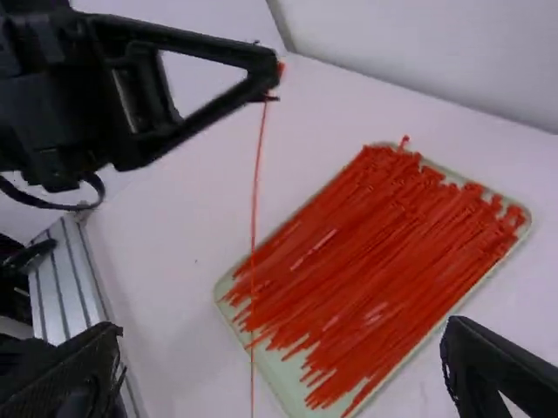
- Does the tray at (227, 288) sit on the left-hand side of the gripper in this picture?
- yes
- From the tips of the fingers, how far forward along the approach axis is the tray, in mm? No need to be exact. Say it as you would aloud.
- three hundred forty-six millimetres
